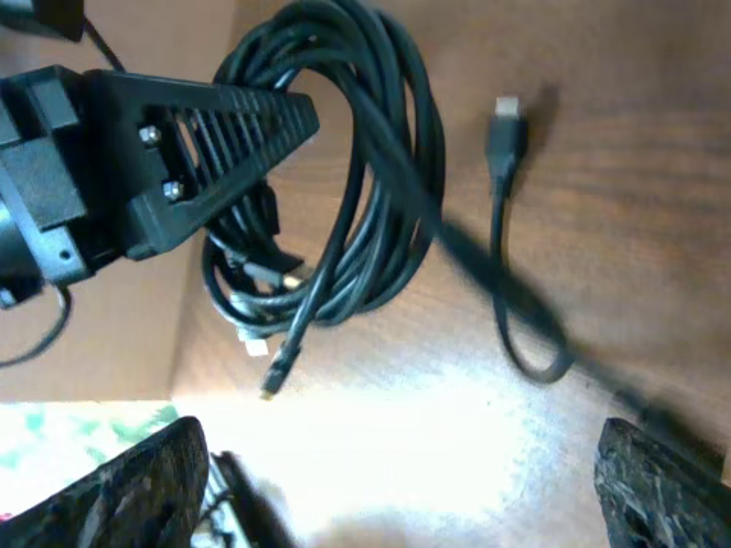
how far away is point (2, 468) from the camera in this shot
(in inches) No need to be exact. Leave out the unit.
95

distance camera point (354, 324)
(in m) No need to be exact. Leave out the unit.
0.39

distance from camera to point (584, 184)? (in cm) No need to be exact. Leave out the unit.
22

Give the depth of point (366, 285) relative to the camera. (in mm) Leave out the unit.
172

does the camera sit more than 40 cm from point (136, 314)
yep

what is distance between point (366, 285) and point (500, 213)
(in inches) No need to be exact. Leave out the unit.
5

